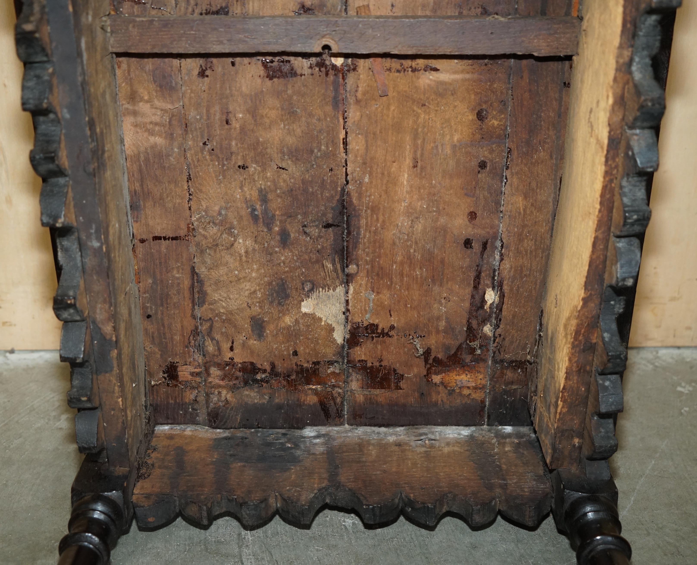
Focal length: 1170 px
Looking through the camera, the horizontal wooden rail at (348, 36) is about 1.34 m away.
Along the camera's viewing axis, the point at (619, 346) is 1.36 m out.
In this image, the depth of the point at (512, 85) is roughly 1.38 m.
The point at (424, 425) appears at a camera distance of 1.57 m.
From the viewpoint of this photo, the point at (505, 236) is 1.45 m away.
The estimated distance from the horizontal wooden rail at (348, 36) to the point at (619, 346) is 0.48 m.
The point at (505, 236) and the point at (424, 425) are 0.29 m apart.
